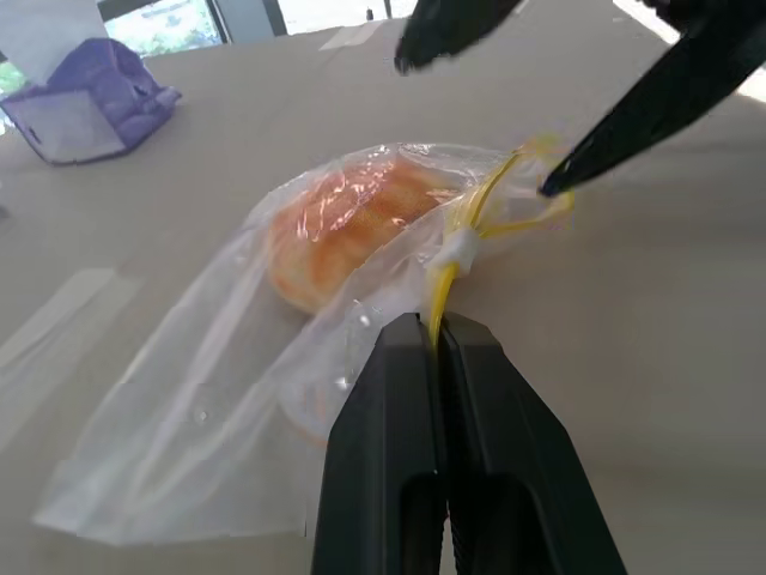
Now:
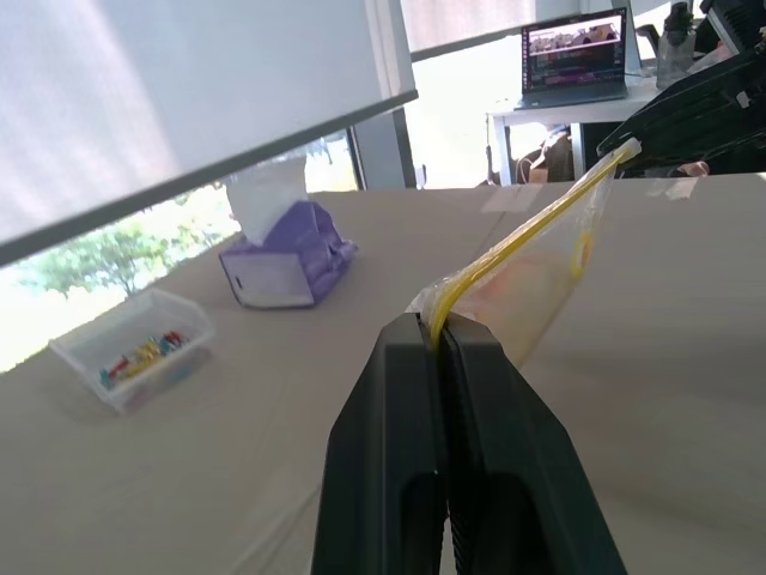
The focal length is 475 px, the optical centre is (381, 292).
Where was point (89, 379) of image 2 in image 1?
out of view
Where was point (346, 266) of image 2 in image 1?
[166, 113]
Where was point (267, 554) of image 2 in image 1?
[28, 358]
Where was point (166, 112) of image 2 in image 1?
out of view
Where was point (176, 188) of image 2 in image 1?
out of view
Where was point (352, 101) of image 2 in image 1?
out of view
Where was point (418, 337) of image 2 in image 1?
on the gripper
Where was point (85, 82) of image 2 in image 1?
out of view
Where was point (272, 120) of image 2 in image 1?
out of view
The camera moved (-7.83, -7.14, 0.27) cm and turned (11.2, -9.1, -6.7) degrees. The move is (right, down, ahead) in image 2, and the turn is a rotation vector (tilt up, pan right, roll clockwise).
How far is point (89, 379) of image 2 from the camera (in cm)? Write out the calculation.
In image 1: out of view, so can't triangulate
Estimated depth ≈ 37.0 cm
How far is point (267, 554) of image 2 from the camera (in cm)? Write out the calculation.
In image 1: (28, 358)
Lens distortion: small
Corrected for the turn = (28, 358) rotated by (-11.2, 9.1, 6.7) degrees = (113, 409)
Parallax in x = 113 − 267 = -154 px
Pixels from centre = 113 − 381 = -268 px
Depth = (focal length × move right − pixels from centre × move ahead) ÷ parallax = (475 × (-7.83) − (-268) × 0.27) ÷ (-154) = (-3719.25 − (-72.36)) ÷ (-154) = -3646.89 ÷ (-154) = 23.7 cm
